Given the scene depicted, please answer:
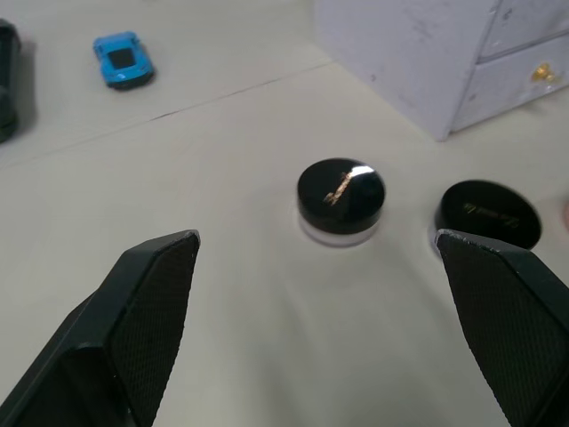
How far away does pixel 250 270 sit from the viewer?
0.190 metres

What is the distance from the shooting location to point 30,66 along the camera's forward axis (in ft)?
1.192

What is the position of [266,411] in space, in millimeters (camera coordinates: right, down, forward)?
(-9, 84, 144)

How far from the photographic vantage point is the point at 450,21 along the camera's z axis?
0.216 meters

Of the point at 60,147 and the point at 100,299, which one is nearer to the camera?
the point at 100,299

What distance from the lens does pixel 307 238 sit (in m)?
0.203

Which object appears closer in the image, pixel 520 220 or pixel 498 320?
pixel 498 320

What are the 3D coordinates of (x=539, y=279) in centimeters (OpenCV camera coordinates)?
(4.8, 1.4, 6.6)

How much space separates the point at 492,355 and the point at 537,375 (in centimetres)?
1.3

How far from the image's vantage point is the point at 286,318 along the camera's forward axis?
6.75 inches

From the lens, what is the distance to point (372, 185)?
0.201 meters

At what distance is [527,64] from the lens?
0.245 meters

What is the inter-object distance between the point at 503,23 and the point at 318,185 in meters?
0.143

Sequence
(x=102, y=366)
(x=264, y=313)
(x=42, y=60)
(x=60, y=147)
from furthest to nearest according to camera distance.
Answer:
(x=42, y=60), (x=60, y=147), (x=264, y=313), (x=102, y=366)

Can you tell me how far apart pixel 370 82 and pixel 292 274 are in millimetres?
202

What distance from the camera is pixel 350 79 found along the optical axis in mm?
323

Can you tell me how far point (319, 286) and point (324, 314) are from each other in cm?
1.6

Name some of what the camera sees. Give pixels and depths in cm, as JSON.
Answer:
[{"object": "compacts", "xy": [342, 189], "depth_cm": 20.0}]
